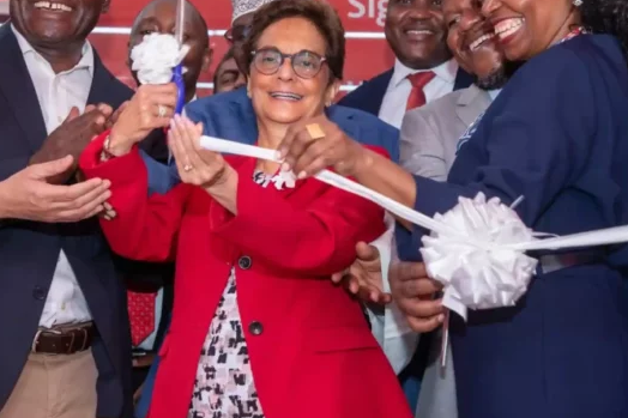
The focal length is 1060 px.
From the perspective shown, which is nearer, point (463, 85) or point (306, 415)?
point (306, 415)

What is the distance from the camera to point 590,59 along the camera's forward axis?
247 centimetres

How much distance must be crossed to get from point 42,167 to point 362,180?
2.96 feet

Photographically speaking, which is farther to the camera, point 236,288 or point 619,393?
point 236,288

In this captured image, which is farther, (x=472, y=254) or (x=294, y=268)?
(x=294, y=268)

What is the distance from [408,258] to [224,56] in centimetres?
240

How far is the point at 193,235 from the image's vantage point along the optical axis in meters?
2.96

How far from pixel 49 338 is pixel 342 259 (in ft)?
2.93

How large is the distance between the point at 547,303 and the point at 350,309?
682mm

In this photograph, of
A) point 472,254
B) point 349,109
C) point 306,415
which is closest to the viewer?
point 472,254

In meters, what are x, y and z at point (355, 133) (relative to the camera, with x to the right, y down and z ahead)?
(0.13, -0.23, 3.22)

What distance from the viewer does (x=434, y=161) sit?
319 cm

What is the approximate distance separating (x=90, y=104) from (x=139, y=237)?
0.43 meters

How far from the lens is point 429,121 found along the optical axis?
3.31 metres

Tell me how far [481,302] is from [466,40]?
1620mm

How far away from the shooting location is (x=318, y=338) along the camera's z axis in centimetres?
281

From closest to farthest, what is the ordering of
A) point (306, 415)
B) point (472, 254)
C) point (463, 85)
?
point (472, 254)
point (306, 415)
point (463, 85)

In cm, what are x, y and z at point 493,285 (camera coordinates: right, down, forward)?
(38, 16, 228)

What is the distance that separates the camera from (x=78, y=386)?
3.07 meters

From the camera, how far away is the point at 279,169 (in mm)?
2958

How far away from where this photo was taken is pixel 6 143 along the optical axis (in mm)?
3038

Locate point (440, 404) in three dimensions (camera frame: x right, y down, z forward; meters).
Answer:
(0.36, 0.56, 3.04)

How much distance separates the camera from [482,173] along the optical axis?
92.7 inches
